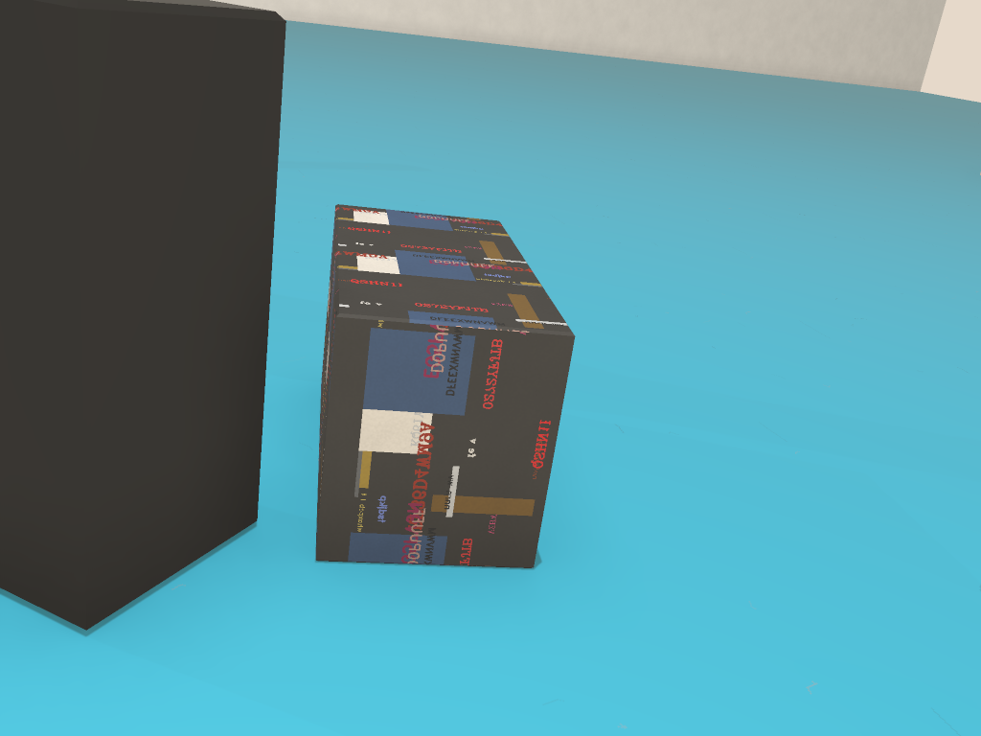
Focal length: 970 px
The spot at <177, 462> vs the spot at <313, 388>: is the first one nearer the camera?
=> yes
The spot at <102, 478> vs the spot at <422, 545>: is the first one nearer the camera?
=> yes
Check whether the distance from the camera to the box near <436, 393> is below 7 inches.
=> no
Compute the depth of the spot at <495, 700> in camera coordinates. Give it in inches.
=> about 9.4 inches
Find the distance between the spot at <362, 419> and the camera. Give it in inches.
=> about 10.5 inches
